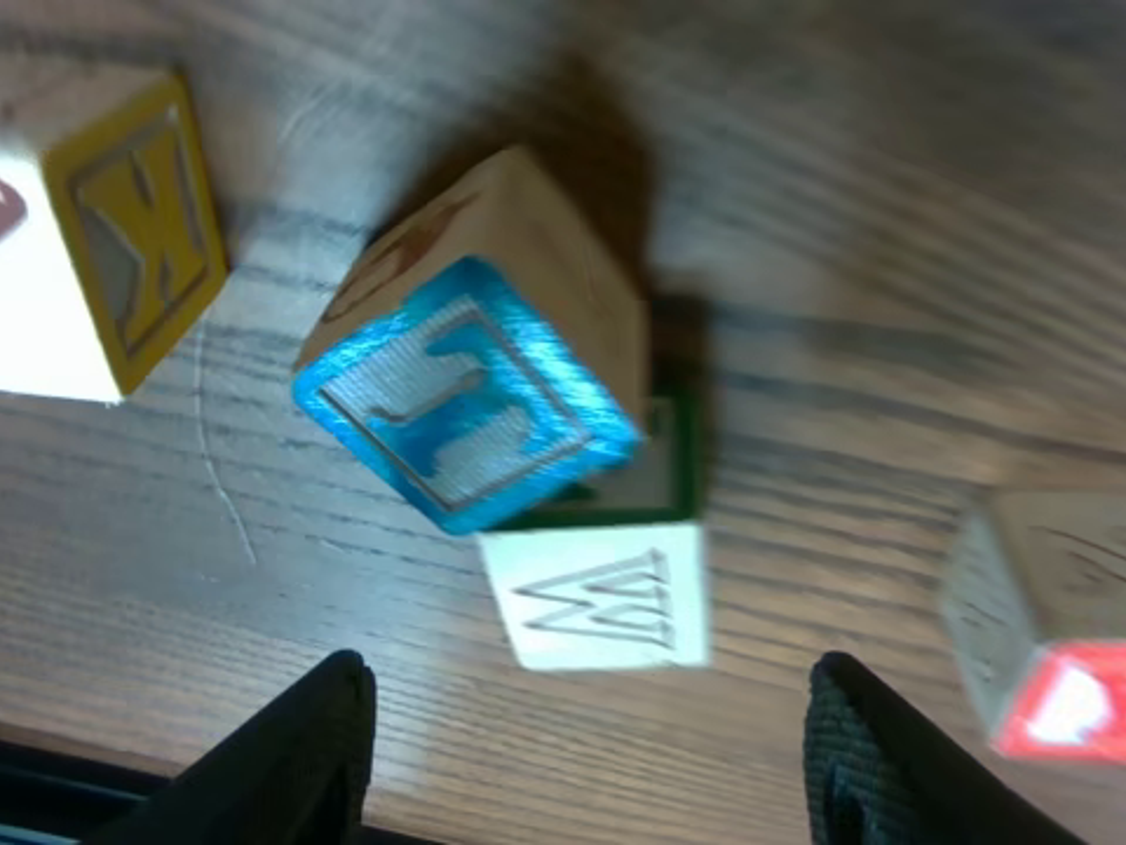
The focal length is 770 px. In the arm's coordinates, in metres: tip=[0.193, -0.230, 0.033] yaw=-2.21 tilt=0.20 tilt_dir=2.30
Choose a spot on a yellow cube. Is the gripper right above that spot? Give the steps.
Yellow cube: at (26, 268)
Going straight down, the gripper lands at: (576, 614)
Offset right in the image ≈ -0.057 m
Offset up in the image ≈ 0.050 m
Image right, in the arm's axes = (cos(yaw), sin(yaw)) = (cos(-2.21), sin(-2.21)) = (-0.597, -0.803)
Image up, in the arm's axes = (-sin(yaw), cos(yaw)) = (0.803, -0.597)
Move = offset right × image right + offset up × image up = -0.057 × (-0.597, -0.803) + 0.050 × (0.803, -0.597) = (0.074, 0.016) m
New position = tip + move = (0.193, -0.230) + (0.074, 0.016) = (0.267, -0.214) m
Length of the move = √(0.074² + 0.016²) = 0.076 m
Lined up (within 0.02 m)? 0.076 ≥ 0.02, so no
